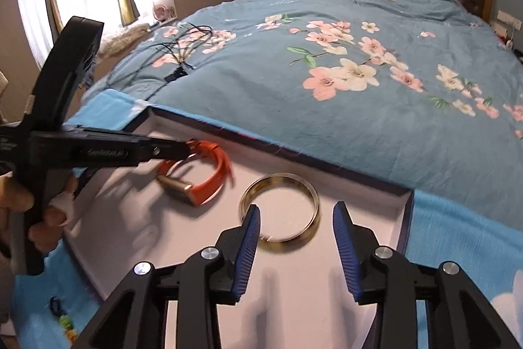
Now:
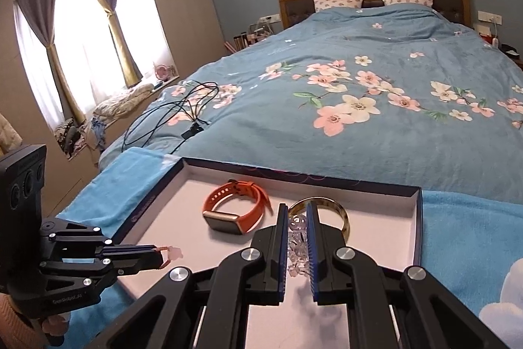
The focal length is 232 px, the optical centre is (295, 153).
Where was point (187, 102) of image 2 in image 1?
[177, 44]
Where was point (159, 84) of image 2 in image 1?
[156, 24]
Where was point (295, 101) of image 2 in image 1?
[288, 56]
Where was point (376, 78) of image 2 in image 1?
[381, 48]
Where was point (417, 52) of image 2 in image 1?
[428, 32]
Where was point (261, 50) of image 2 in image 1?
[264, 0]
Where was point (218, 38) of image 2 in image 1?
out of view
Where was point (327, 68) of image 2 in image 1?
[329, 27]
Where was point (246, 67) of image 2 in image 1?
[245, 14]
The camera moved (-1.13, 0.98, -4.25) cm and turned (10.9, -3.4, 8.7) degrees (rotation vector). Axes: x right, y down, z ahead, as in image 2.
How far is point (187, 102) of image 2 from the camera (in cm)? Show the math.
Same point in image 1: (177, 44)
Lens distortion: too large to triangulate
Depth ≈ 85.8 cm
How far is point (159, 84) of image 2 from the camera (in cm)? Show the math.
Same point in image 1: (156, 24)
Lens distortion: too large to triangulate
Depth ≈ 205.1 cm
